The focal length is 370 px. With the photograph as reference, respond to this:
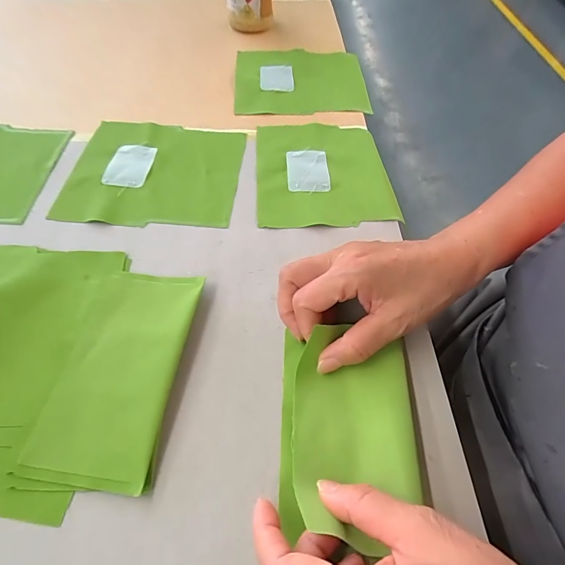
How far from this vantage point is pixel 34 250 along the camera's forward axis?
31.4 centimetres

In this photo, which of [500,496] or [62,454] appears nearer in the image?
[62,454]

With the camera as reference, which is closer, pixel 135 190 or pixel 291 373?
pixel 291 373

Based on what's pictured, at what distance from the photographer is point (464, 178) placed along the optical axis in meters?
1.520

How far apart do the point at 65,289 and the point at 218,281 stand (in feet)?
0.392

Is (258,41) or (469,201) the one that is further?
(469,201)

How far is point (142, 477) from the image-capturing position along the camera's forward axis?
22.3 cm

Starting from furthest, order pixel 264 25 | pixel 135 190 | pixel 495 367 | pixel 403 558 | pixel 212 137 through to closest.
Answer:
pixel 264 25 → pixel 212 137 → pixel 135 190 → pixel 495 367 → pixel 403 558

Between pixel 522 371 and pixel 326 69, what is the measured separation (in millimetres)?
434

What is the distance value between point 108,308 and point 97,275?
0.115ft

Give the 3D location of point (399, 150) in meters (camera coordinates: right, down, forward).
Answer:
(0.494, -0.560, 1.582)

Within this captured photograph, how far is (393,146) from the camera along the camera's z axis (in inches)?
62.20

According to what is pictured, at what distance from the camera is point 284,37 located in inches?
23.15

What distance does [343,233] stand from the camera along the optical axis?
0.342 metres

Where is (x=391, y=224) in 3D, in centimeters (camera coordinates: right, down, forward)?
(10.0, -5.4, 34.5)

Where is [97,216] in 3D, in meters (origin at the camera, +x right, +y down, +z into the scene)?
(-0.167, -0.060, 0.337)

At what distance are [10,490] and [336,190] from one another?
1.101 ft

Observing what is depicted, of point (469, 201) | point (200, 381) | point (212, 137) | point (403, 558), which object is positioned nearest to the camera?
point (403, 558)

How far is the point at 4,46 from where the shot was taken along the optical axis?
46.2 cm

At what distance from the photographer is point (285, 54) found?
49.4 centimetres

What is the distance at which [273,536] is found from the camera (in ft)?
0.596

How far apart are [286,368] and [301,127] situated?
27.7 centimetres

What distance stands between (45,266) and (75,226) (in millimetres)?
47
